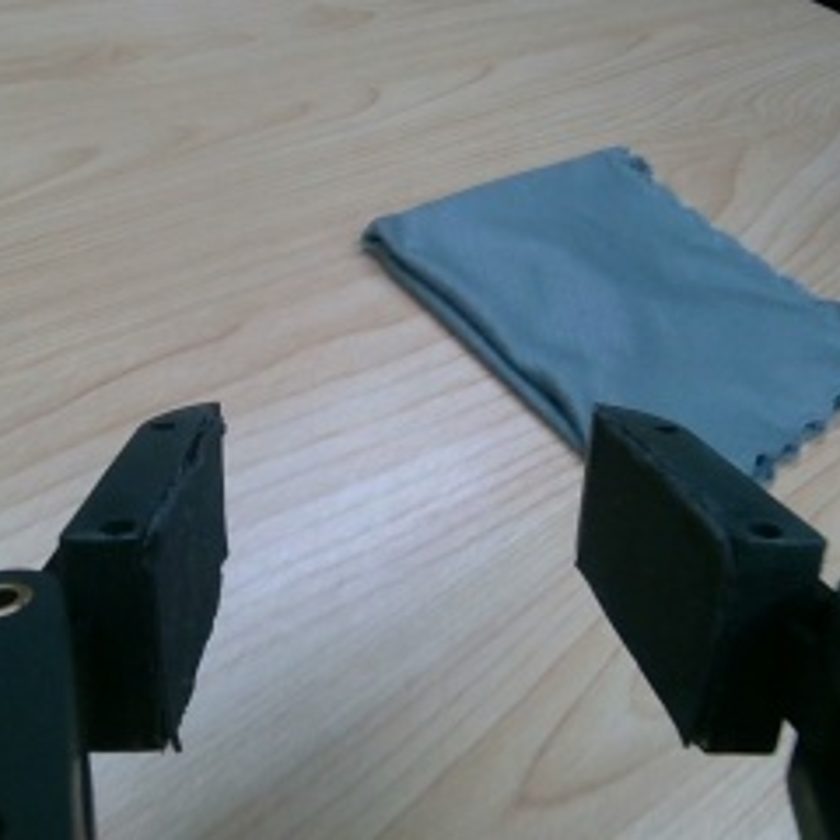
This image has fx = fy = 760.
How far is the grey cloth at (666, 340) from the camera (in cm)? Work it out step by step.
True size: about 12.8 cm
Edge pixels: (445, 200), (812, 432)
Size in the image = sqrt((812 - 445)^2 + (432 - 200)^2) = 434 px
Distance = focal length * true size / size in the image = 760 * 12.8 / 434 = 22.4 cm
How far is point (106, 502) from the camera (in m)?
0.075
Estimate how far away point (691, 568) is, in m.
0.075
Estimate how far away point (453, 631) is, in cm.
15.4
